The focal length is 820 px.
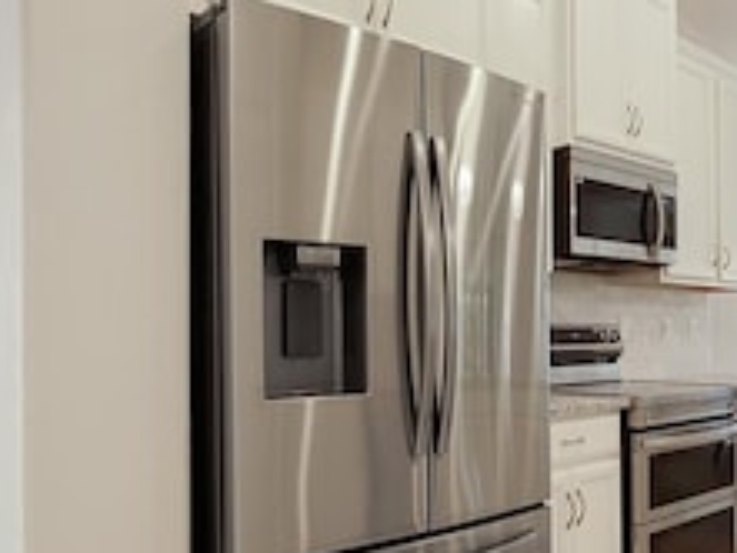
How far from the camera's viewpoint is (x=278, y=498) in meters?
1.61

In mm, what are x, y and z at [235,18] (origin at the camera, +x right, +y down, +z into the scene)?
(-238, -482, 1638)

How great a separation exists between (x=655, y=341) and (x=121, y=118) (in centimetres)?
295

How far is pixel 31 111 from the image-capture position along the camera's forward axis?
5.05ft

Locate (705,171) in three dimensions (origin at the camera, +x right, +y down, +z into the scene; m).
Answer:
(1.59, -0.48, 3.74)

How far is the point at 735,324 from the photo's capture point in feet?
15.3

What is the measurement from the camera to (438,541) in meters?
1.81

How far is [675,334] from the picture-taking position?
3.97m

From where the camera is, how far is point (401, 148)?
181 centimetres

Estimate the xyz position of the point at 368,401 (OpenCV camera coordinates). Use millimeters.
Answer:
(11, 267, 1721)

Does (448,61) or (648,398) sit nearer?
(448,61)

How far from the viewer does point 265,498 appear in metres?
1.60

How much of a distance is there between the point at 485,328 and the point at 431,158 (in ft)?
1.39

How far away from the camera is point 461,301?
190 cm

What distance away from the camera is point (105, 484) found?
5.09 feet

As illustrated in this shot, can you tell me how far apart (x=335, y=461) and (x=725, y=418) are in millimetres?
1944

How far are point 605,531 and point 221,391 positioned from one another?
153cm

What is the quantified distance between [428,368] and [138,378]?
597 mm

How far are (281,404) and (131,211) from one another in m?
0.46
